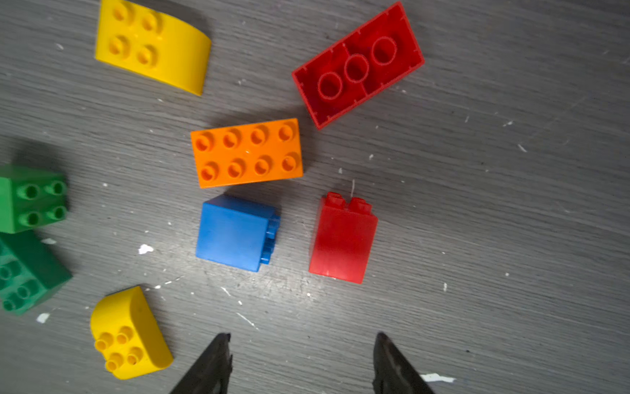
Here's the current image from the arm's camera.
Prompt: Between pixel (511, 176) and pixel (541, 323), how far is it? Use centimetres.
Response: I'd say 10.0 centimeters.

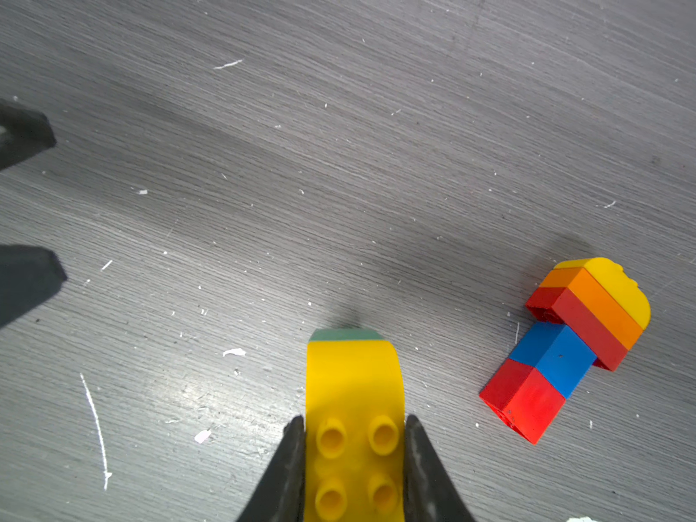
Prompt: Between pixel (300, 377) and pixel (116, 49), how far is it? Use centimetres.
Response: I'd say 27.8 centimeters.

